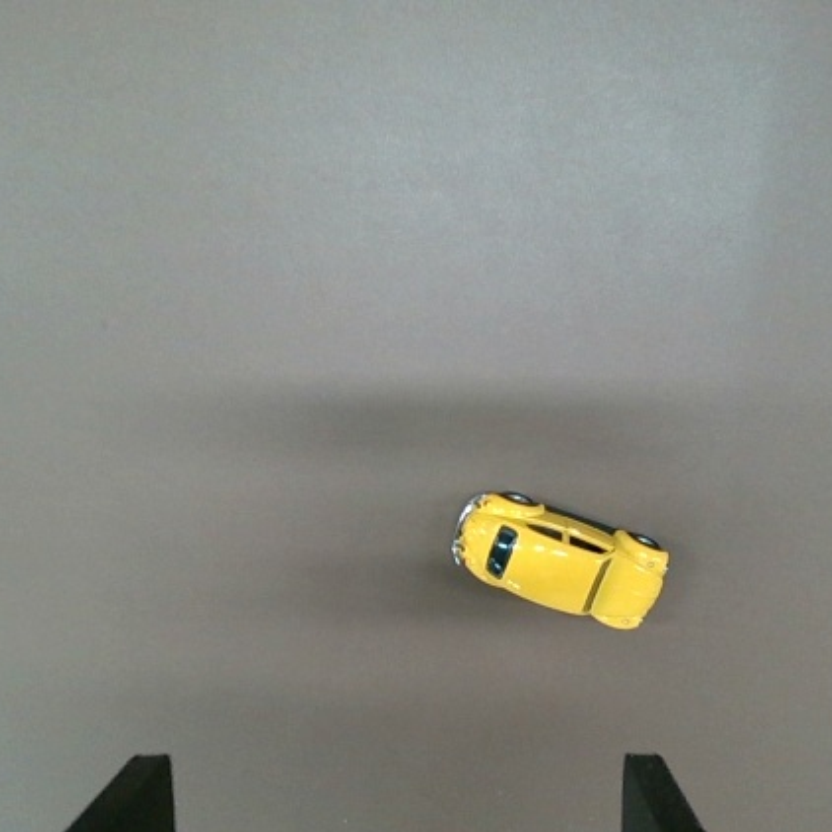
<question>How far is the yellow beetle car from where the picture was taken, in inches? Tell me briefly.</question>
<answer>Looking through the camera, the yellow beetle car is about 14.5 inches away.</answer>
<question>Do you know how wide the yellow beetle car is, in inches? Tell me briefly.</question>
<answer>To fit around the yellow beetle car, the fingers should spread 1.9 inches.</answer>
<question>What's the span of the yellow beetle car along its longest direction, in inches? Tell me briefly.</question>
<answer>The overall length of the yellow beetle car works out to 4.2 inches.</answer>
